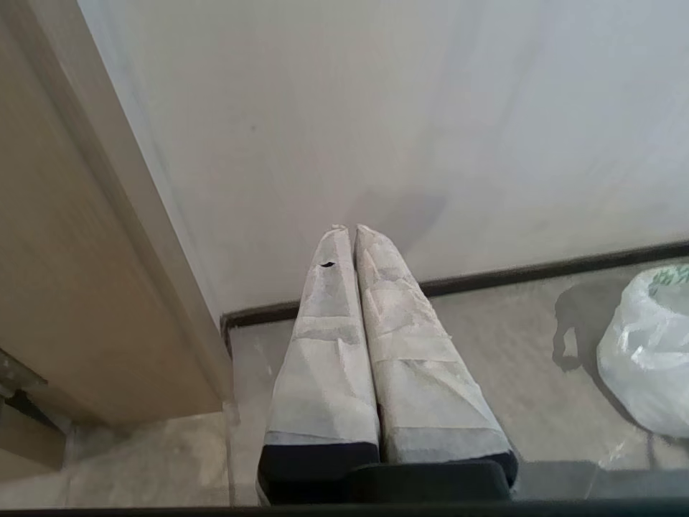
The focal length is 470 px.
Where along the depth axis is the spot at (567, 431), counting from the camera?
30.1 inches
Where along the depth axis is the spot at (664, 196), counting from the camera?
31.3 inches
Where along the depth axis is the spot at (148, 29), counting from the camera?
15.6 inches
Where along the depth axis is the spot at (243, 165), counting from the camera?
21.6 inches
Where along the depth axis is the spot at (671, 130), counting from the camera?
26.0 inches
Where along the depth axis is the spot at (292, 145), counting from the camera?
21.2 inches
